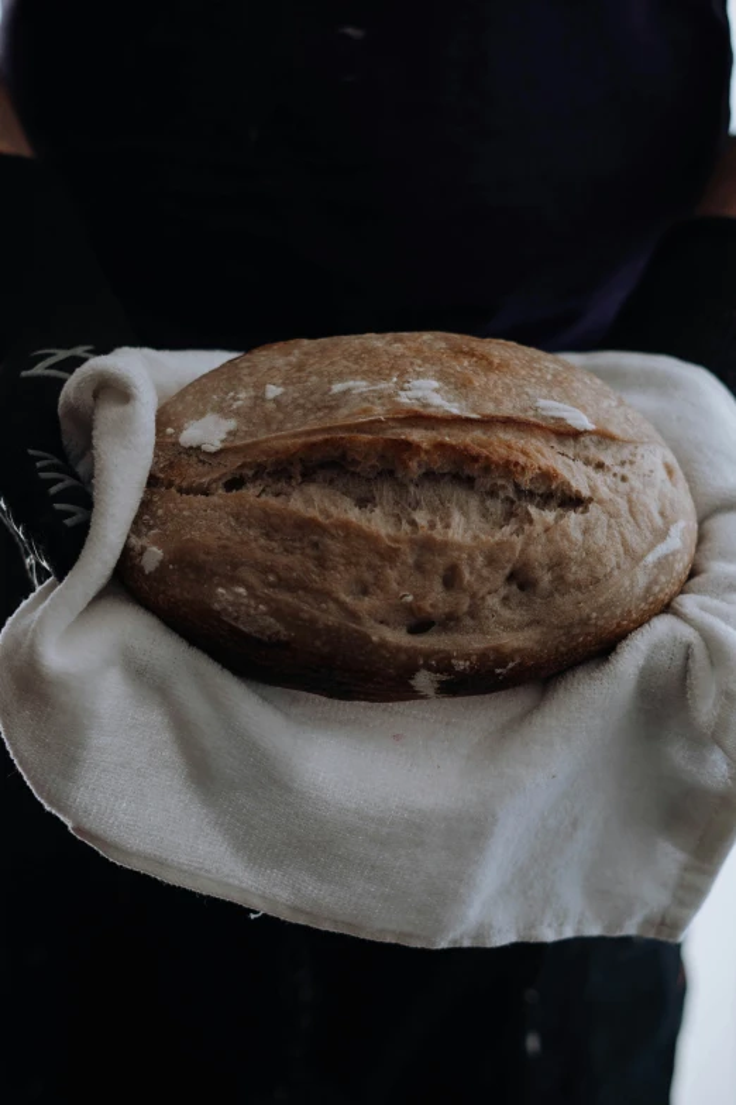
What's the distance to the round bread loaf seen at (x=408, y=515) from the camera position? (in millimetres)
approx. 514 millimetres
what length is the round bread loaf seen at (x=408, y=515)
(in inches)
approx. 9.4 inches
